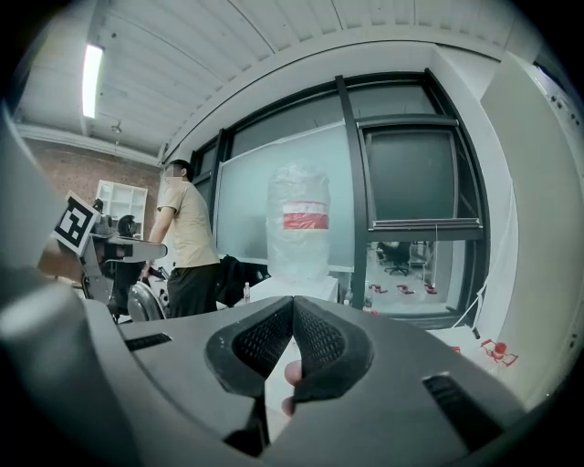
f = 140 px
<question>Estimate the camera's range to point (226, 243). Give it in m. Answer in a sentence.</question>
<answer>The estimated depth of point (226, 243) from the camera is 1.568 m.</answer>
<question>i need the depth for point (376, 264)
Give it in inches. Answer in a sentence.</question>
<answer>The distance between the lens and point (376, 264) is 35.6 in.</answer>
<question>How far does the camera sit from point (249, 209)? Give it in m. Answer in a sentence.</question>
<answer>Seen from the camera, point (249, 209) lies at a depth of 1.415 m.</answer>
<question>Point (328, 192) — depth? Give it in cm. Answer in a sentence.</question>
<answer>In this image, the depth of point (328, 192) is roughly 51.9 cm.</answer>
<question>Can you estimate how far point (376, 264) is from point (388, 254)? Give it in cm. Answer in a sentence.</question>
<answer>Taking depth into account, point (388, 254) and point (376, 264) are 11.4 cm apart.</answer>
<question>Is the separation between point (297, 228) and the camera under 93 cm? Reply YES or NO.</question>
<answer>YES</answer>
